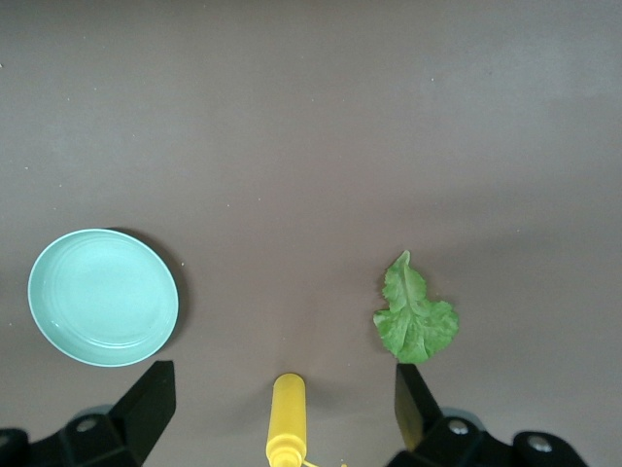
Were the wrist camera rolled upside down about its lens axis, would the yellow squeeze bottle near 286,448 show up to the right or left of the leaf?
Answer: Right.
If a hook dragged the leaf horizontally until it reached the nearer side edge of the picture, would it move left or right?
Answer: Right.
